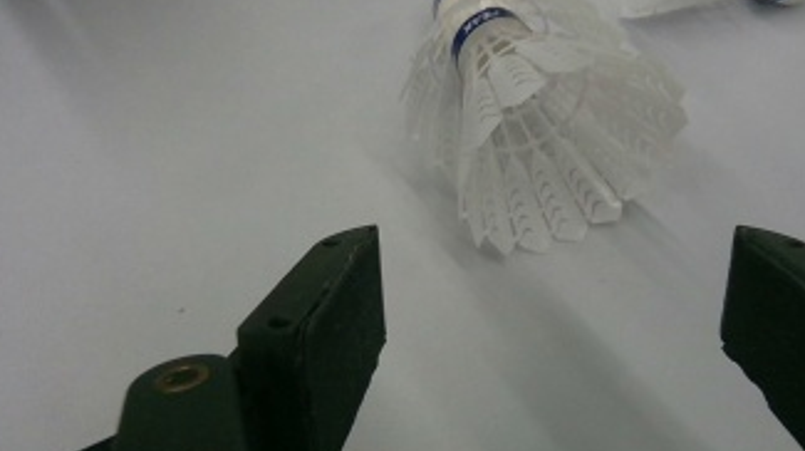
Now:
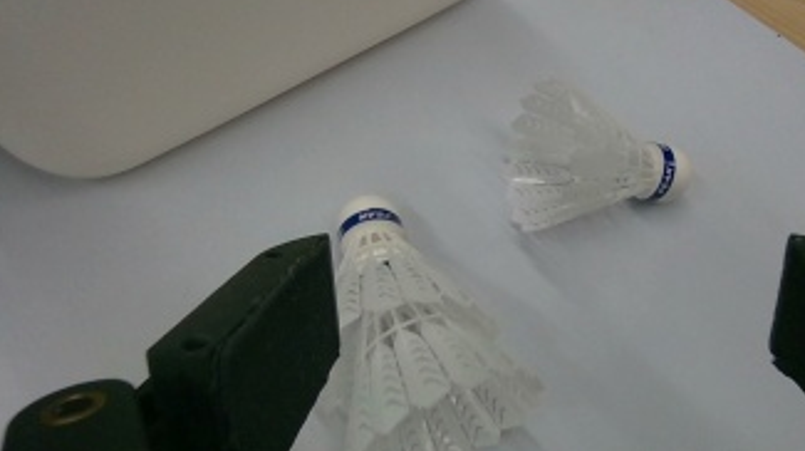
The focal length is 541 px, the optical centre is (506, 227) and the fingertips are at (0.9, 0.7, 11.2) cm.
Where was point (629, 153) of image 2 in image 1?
out of view
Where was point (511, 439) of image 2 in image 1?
[633, 221]
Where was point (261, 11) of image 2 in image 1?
out of view
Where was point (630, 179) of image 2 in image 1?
out of view
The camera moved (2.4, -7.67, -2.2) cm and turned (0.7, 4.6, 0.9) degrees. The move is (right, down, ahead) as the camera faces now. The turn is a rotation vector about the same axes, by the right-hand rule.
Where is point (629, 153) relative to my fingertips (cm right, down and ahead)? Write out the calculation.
Same point in image 1: out of view, so can't triangulate
Depth by eye ~ 22.7 cm
Right of the camera = (x - centre x) * depth / focal length = (629 - 506) * 22.7 / 541 = 5.2 cm
Down from the camera = (y - centre y) * depth / focal length = (153 - 227) * 22.7 / 541 = -3.1 cm
Offset = (right, down, depth) - fingertips = (5.2, -3.1, 22.7) - (0.9, 0.7, 11.2) = (4.3, -3.8, 11.5) cm
Is that point where the fingertips would close? no
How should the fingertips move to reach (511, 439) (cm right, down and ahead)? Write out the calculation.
Same point in image 1: (633, 221)
Lens distortion: small
Without the rotation = (633, 221) rotated by (-0.7, -4.6, -0.9) degrees = (588, 226)
Shift in y = 226 - 439 = -213 px
Pixels from centre = 226 - 227 = -1 px
Depth = (focal length * move down - pixels from centre * move ahead) / shift = (541 * (-7.67) - (-1) * (-2.2)) / (-213) = (-4149.47 - 2.2) / (-213) = -4151.67 / (-213) = 19.5 cm
Right of the camera = (x - centre x) * depth / focal length = (511 - 506) * 19.5 / 541 = 0.2 cm
Down from the camera = (y - centre y) * depth / focal length = (439 - 227) * 19.5 / 541 = 7.6 cm
Offset = (right, down, depth) - fingertips = (0.2, 7.6, 19.5) - (0.9, 0.7, 11.2) = (-0.7, 6.9, 8.3) cm
Is that point where the fingertips would close? no
